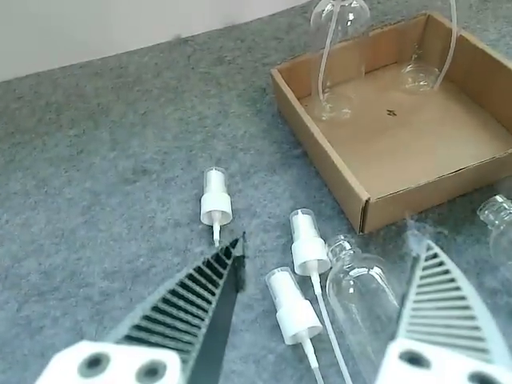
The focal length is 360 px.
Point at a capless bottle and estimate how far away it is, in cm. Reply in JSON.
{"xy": [360, 288], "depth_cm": 22.6}
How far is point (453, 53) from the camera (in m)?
0.303
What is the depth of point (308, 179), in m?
0.281
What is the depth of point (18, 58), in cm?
42.1
